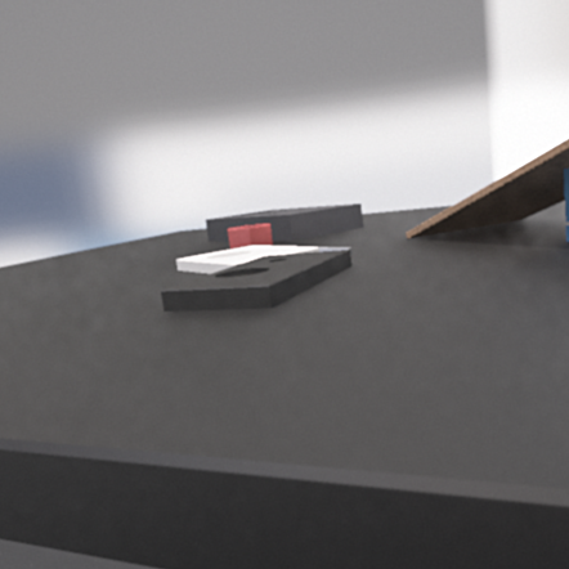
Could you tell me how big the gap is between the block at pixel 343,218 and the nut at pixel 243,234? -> 2.6 centimetres
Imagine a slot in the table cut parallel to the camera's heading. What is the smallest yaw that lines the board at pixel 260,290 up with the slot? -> 26 deg
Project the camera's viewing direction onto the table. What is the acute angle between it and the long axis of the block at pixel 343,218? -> 36 deg
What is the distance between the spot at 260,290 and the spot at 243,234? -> 27.9 centimetres
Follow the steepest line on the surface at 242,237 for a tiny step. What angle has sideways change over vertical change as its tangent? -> 0 deg
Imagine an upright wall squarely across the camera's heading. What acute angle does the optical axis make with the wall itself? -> 81 deg
